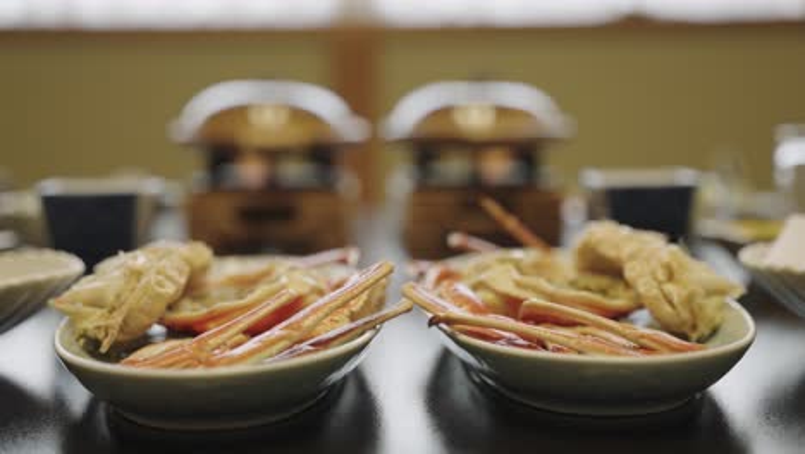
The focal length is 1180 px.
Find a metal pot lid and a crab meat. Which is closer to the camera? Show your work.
Metal pot lid: at (267, 116), depth ≈ 141.4 cm
Crab meat: at (558, 325), depth ≈ 74.1 cm
Depths: 74.1 < 141.4
Answer: crab meat
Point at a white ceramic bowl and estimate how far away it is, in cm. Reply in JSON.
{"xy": [210, 386], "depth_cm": 63.2}
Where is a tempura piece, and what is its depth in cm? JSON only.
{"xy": [131, 291], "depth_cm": 72.4}
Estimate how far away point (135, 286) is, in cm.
72.6
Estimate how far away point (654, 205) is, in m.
1.167
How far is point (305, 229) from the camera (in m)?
1.395
